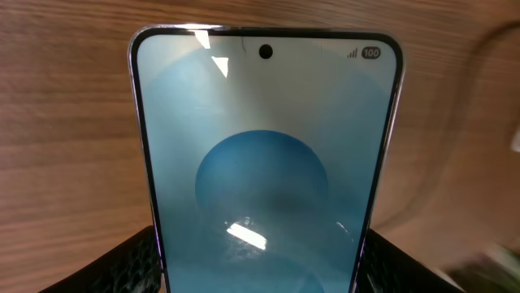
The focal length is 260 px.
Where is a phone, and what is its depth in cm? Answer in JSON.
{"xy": [266, 102], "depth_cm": 7.3}
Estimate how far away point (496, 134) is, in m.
0.295
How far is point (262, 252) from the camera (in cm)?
9.1
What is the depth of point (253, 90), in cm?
7.2
